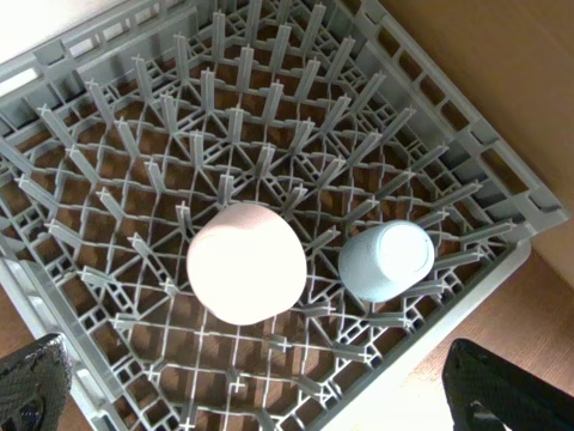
> how far left or right do the fingers have to go to be in line with the grey rack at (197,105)
7.1 cm to the left.
> Give the along-axis distance from the fingertip plane to the grey rack.
About 43.2 cm.
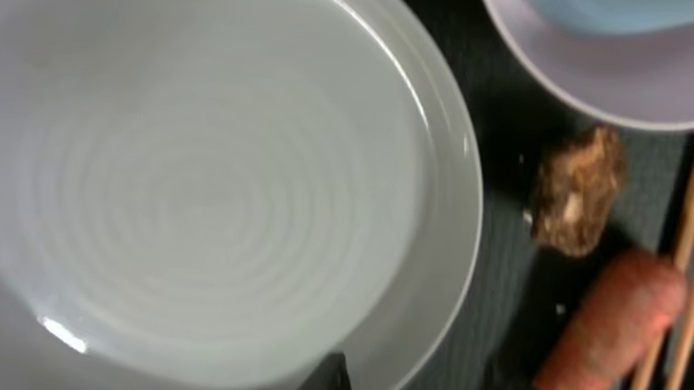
> how far left or right do the fingers have to go to be in line with the white plate at (200,164)
7.3 cm to the left.
> Give the along-axis distance from the fingertip plane to the white plate at (200,164).
About 8.8 cm.
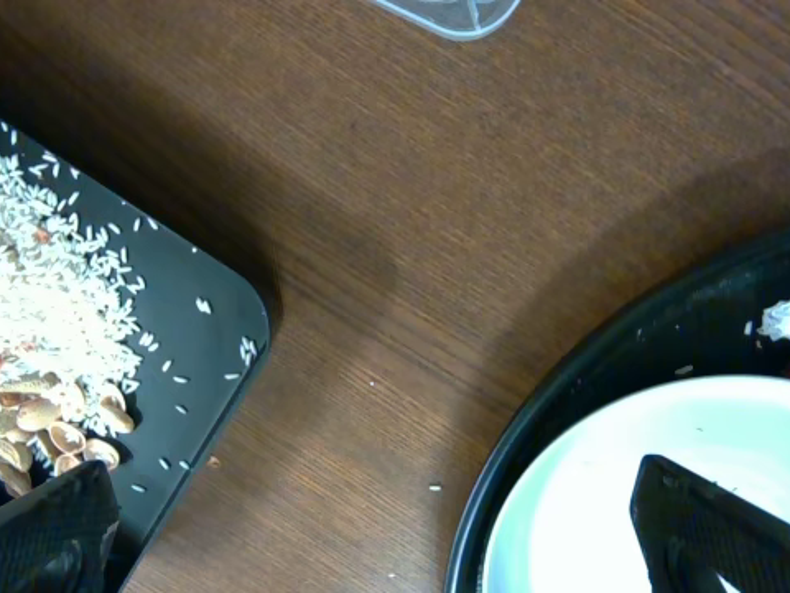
> how far left or right do the fingers have to go to be in line with the plate at (780,438)
16.5 cm to the right.
> Give the along-axis distance from the fingertip plane to the tray at (675,331).
About 11.7 cm.
